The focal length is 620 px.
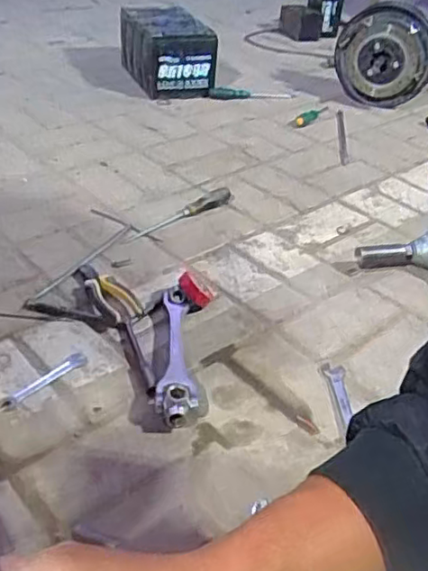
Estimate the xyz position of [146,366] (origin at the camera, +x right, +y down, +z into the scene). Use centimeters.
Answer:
(-8.5, 10.1, 79.2)

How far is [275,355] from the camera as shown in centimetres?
82.7

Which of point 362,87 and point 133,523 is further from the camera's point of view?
point 362,87

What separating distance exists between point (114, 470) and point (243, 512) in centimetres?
14.0

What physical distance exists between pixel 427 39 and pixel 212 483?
1270 millimetres

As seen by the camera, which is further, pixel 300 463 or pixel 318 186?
pixel 318 186

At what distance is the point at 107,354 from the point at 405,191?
0.72 metres

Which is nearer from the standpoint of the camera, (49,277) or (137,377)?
(137,377)

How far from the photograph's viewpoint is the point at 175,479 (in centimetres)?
65.7

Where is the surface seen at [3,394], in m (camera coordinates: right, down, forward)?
(-0.244, 0.125, 0.730)

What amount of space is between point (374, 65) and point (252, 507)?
122.4 centimetres

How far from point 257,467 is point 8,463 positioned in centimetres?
26.1

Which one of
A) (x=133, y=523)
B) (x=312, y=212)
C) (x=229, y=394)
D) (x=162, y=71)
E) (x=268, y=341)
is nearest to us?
(x=133, y=523)

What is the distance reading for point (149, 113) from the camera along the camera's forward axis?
1.48 meters

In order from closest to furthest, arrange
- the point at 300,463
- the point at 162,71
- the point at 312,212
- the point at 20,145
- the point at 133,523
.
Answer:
1. the point at 133,523
2. the point at 300,463
3. the point at 312,212
4. the point at 20,145
5. the point at 162,71

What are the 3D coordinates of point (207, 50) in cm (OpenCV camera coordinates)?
(-1.5, -57.9, 150.1)

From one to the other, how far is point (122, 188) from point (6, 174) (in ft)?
0.72

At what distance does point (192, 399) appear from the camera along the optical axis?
0.71 m

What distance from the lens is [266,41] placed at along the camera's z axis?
2.11 metres

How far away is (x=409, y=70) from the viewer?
1.50m

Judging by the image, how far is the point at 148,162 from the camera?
1.25 m

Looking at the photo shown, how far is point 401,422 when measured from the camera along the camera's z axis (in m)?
0.36

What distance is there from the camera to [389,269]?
99.5cm
